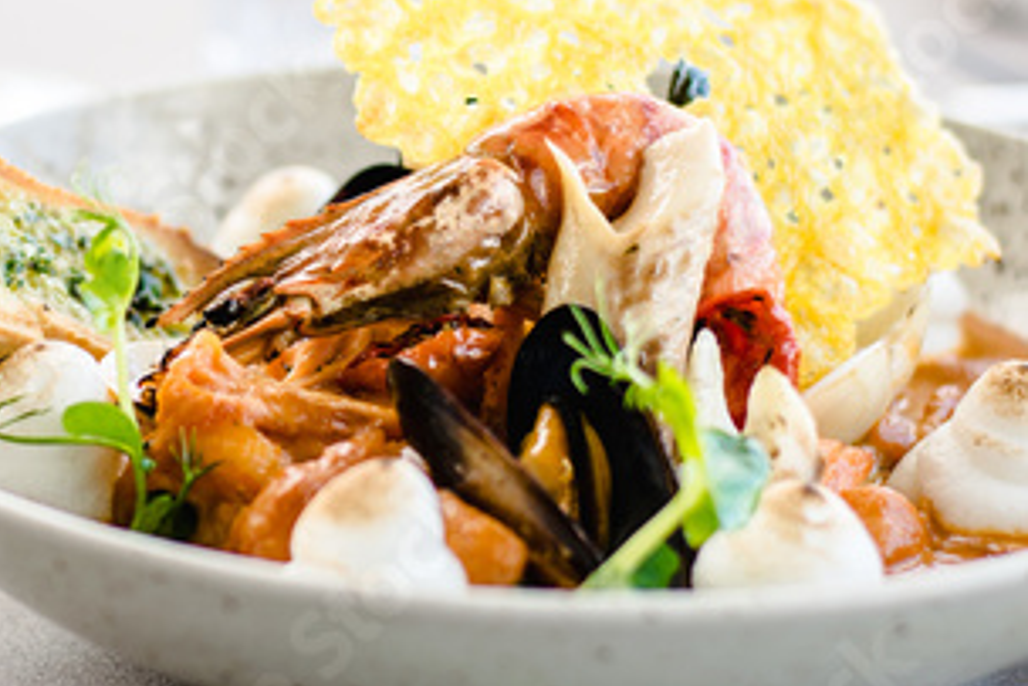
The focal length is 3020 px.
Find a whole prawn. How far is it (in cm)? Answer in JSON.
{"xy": [495, 238], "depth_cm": 54.9}
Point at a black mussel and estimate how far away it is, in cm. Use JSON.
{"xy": [586, 434], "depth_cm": 52.2}
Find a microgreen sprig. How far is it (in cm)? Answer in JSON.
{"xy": [120, 413], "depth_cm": 53.7}
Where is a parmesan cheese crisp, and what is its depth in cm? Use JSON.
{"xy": [650, 8], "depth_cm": 62.7}
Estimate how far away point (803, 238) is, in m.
0.61
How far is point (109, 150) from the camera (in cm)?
69.1
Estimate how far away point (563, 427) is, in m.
0.52
